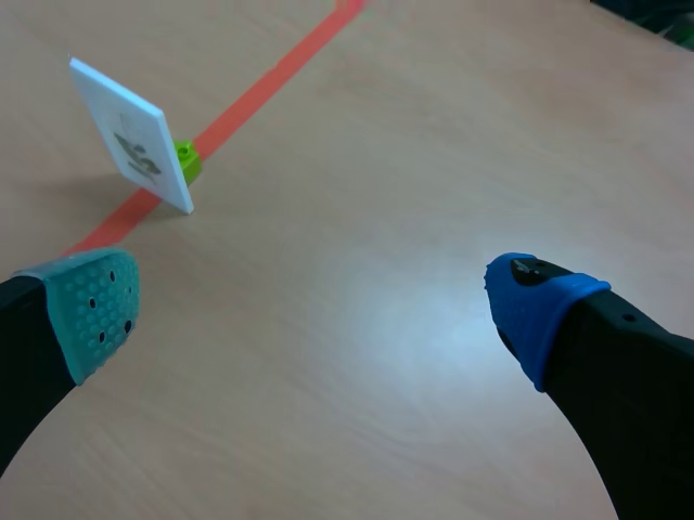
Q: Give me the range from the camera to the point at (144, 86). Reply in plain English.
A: 14.1 inches.
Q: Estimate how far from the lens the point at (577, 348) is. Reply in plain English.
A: Roughly 3.3 inches.
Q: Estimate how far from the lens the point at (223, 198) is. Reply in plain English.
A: Depth: 12.8 inches.
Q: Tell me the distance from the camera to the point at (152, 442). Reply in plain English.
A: Depth: 9.9 inches.
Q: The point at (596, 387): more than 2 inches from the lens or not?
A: yes
